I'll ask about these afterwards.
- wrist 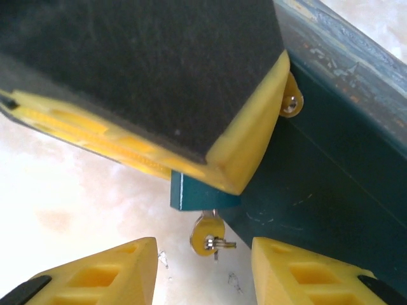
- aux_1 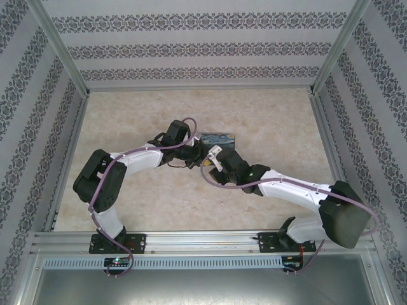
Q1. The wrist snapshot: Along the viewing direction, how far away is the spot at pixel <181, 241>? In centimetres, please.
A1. 17.6 cm

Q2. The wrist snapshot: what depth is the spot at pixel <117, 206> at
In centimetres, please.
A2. 17.6 cm

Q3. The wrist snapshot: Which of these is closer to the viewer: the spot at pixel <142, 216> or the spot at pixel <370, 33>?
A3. the spot at pixel <142, 216>

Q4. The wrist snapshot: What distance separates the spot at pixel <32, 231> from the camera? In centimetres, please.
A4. 16.4 cm

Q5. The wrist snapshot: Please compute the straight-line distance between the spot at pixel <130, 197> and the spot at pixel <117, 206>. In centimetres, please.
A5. 1.1 cm

